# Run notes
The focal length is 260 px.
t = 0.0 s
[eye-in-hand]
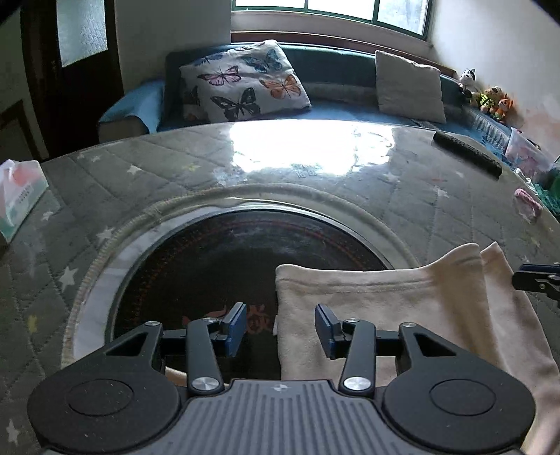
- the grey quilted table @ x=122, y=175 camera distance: 29 centimetres
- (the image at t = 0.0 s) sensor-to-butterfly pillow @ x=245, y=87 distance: 115 centimetres
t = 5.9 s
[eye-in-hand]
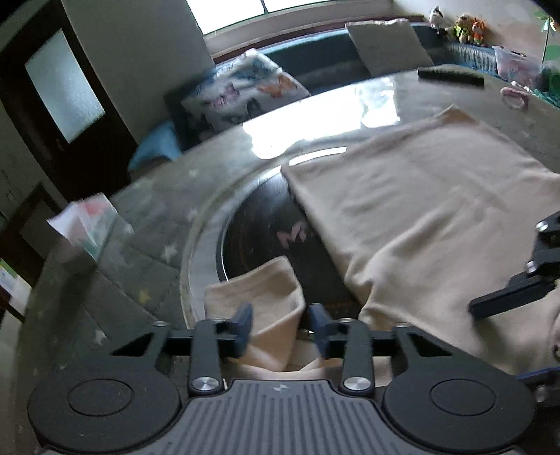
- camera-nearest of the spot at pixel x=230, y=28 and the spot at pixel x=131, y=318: the spot at pixel x=131, y=318
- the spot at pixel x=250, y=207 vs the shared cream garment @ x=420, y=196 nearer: the shared cream garment @ x=420, y=196
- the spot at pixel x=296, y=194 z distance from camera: 27 centimetres
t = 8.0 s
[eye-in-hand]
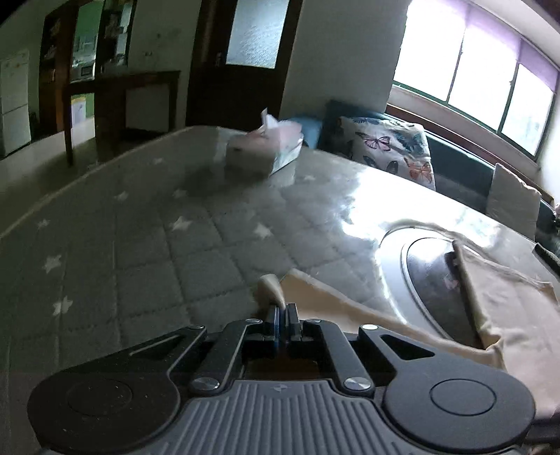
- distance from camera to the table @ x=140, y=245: 22 centimetres
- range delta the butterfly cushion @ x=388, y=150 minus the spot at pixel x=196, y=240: 115 centimetres
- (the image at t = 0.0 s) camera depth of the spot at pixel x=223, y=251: 22 centimetres
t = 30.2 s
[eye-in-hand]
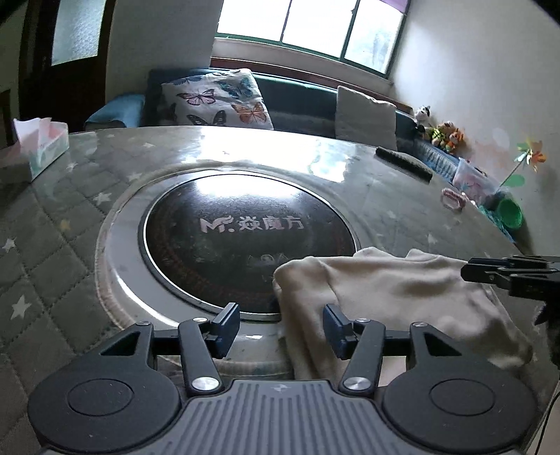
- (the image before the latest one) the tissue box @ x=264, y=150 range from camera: 37 centimetres
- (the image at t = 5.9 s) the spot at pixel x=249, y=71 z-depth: 130 centimetres
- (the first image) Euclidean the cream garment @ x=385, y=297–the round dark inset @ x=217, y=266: 14 centimetres
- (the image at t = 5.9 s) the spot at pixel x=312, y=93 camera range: 145 centimetres
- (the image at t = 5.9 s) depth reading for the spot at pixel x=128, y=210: 41 centimetres
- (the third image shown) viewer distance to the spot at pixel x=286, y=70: 166 centimetres
